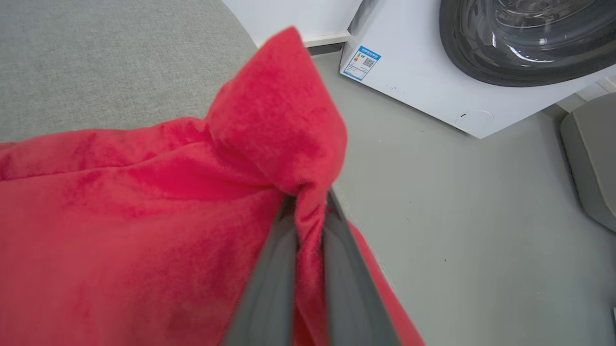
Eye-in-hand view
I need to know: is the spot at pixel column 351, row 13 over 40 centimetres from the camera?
Yes
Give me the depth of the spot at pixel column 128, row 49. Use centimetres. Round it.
It's about 19 centimetres away.
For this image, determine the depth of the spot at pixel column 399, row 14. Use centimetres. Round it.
52 centimetres or so.
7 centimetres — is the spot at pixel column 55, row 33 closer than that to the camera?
No
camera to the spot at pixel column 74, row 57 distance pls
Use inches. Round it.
About 7 inches.
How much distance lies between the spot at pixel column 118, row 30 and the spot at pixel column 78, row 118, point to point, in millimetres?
About 92 millimetres, straight-line.
